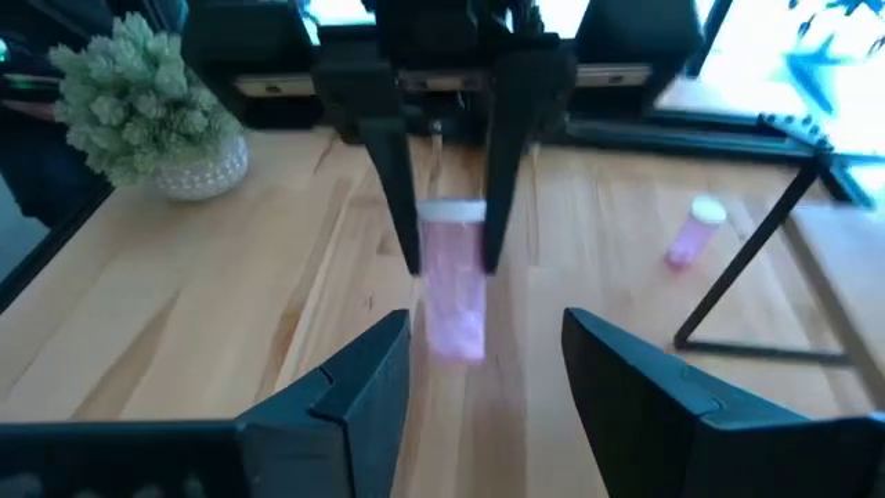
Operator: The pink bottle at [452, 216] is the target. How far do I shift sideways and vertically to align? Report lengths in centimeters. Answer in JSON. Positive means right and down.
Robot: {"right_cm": -1.1, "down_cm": -1.0}
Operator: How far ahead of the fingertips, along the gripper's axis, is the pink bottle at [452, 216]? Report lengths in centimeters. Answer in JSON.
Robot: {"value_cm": 6.1}
